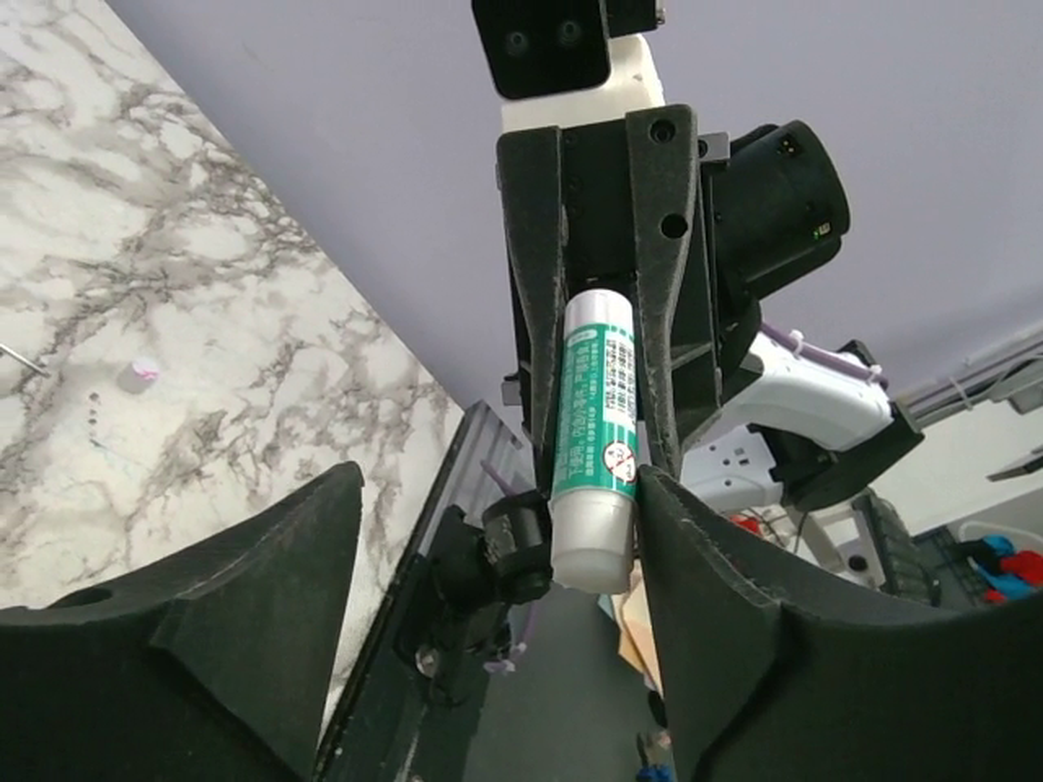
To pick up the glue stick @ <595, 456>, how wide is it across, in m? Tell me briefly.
0.018 metres
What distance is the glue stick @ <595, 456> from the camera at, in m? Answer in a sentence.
That's 0.139 metres.
